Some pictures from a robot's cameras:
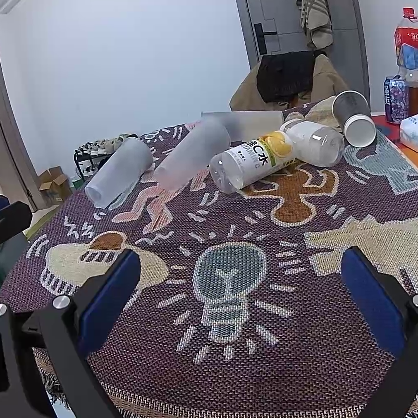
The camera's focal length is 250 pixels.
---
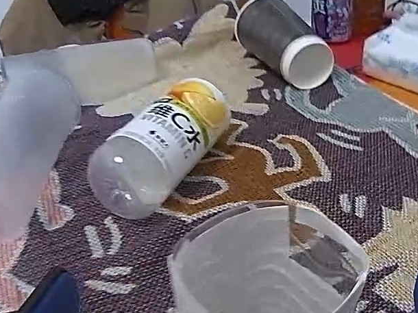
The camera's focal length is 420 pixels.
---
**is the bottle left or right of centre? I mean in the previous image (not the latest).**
right

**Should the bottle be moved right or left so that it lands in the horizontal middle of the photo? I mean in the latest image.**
right

